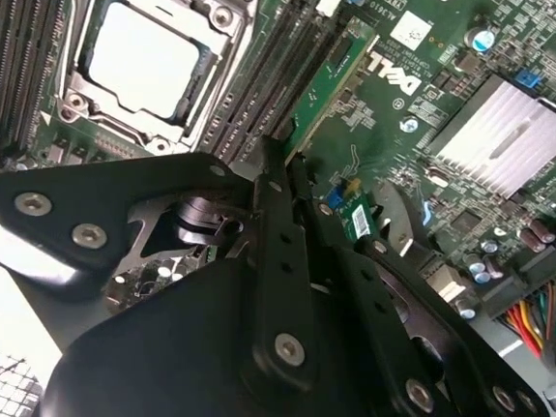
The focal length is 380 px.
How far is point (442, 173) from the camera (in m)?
0.191
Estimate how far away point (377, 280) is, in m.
0.095
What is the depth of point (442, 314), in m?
0.100
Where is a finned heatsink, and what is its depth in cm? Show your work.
Location: (504, 136)
Edge pixels: (464, 107), (537, 172)
Apparent size = √((537 - 464)² + (172 - 107)²) = 98 px
Actual size ≈ 4.6 cm
Distance from the camera = focal length · actual size / apparent size = 380 · 4.6 / 98 = 17.8 cm
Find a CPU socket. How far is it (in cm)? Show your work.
Location: (156, 42)
Edge pixels: (67, 32), (231, 76)
Apparent size = √((231 - 67)² + (76 - 32)²) = 170 px
Actual size ≈ 7.8 cm
Distance from the camera = focal length · actual size / apparent size = 380 · 7.8 / 170 = 17.4 cm
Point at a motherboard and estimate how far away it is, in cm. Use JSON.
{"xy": [402, 69], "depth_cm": 16.9}
